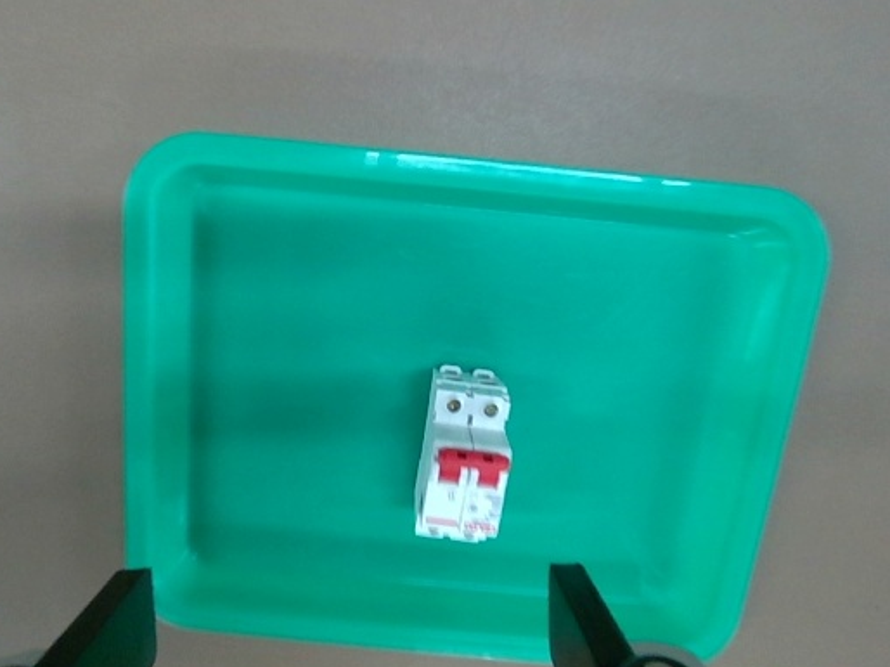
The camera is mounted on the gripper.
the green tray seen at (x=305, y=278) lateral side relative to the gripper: left
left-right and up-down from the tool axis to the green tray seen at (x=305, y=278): left: 3 centimeters, up: 7 centimeters
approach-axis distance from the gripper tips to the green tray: 19 centimeters
